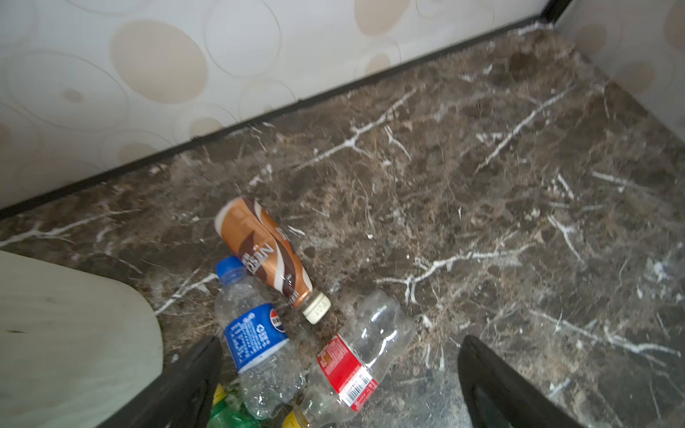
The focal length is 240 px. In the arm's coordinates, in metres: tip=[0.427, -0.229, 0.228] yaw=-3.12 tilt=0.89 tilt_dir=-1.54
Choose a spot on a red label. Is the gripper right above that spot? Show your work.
Red label: pixel (352, 361)
Spot straight below the gripper: (338, 338)
Offset right in the picture ≈ 0.013 m
Offset up in the picture ≈ -0.018 m
Picture right, in the arm's axes = (cos(yaw), sin(yaw)) = (cos(-3.12), sin(-3.12)) = (-1.000, -0.022)
Picture up, in the arm's axes = (-sin(yaw), cos(yaw)) = (0.022, -1.000)
Move = offset right × picture right + offset up × picture up = 0.013 × (-1.000, -0.022) + (-0.018) × (0.022, -1.000) = (-0.013, 0.018) m
Goal = tip + move = (0.427, -0.229) + (-0.013, 0.018) = (0.414, -0.211) m
Length of the move = √((-0.013)² + 0.018²) = 0.022 m
Lined up (within 0.02 m)? 0.022 ≥ 0.02, so no
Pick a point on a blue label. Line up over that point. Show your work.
Blue label: pixel (255, 341)
Spot straight below the gripper: (338, 338)
Offset right in the picture ≈ -0.083 m
Offset up in the picture ≈ -0.001 m
Picture right, in the arm's axes = (cos(yaw), sin(yaw)) = (cos(-3.12), sin(-3.12)) = (-1.000, -0.022)
Picture up, in the arm's axes = (-sin(yaw), cos(yaw)) = (0.022, -1.000)
Move = offset right × picture right + offset up × picture up = -0.083 × (-1.000, -0.022) + (-0.001) × (0.022, -1.000) = (0.083, 0.003) m
Goal = tip + move = (0.427, -0.229) + (0.083, 0.003) = (0.510, -0.226) m
Length of the move = √(0.083² + 0.003²) = 0.083 m
Lined up to begin with (within 0.02 m)? 0.083 ≥ 0.02, so no
